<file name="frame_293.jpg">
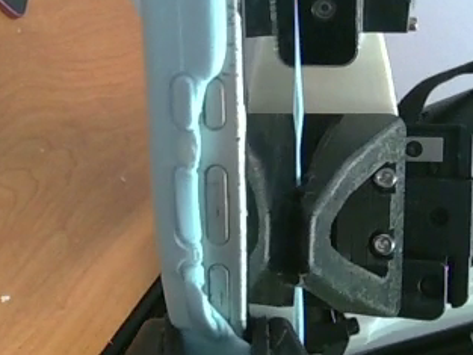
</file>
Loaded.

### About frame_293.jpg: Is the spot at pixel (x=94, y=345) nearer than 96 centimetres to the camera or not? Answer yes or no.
Yes

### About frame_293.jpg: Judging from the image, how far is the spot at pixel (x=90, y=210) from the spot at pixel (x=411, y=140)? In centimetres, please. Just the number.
33

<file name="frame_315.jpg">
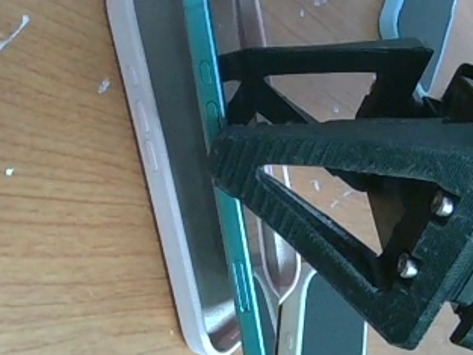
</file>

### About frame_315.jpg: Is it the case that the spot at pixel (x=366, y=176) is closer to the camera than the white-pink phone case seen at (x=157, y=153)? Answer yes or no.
No

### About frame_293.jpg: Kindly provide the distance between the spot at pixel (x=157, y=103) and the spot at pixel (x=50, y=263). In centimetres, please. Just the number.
37

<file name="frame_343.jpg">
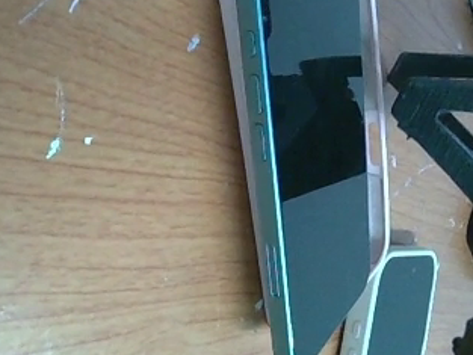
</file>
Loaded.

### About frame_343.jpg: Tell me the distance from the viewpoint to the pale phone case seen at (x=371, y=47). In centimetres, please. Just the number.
22

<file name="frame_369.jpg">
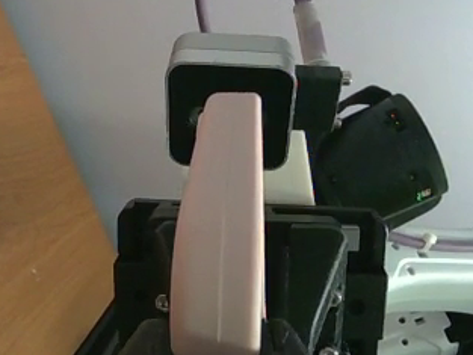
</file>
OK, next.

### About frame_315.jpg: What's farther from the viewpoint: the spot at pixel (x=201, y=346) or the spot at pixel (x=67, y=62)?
spot at pixel (x=201, y=346)

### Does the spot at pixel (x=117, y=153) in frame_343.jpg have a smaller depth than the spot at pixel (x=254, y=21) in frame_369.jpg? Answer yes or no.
Yes

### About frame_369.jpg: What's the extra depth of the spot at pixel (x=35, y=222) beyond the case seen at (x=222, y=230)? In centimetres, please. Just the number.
54

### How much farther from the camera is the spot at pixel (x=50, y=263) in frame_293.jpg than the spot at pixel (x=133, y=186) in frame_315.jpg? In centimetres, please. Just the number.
21

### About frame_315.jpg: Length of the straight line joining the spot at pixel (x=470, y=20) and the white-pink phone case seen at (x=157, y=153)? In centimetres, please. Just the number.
43

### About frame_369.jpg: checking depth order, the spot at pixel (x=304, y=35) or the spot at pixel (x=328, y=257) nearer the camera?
spot at pixel (x=328, y=257)

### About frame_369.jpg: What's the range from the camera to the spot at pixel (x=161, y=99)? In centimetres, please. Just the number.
82

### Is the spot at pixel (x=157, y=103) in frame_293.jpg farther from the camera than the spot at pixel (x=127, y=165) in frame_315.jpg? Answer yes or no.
No

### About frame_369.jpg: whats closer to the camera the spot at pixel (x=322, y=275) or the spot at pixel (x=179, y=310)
spot at pixel (x=179, y=310)

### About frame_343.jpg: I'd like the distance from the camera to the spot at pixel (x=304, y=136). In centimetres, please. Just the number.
19

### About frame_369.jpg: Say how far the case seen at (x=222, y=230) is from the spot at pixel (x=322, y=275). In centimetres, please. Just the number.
10

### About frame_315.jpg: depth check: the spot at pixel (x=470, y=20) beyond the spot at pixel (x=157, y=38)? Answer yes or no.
Yes

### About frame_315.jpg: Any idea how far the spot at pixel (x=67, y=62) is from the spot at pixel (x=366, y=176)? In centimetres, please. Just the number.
14

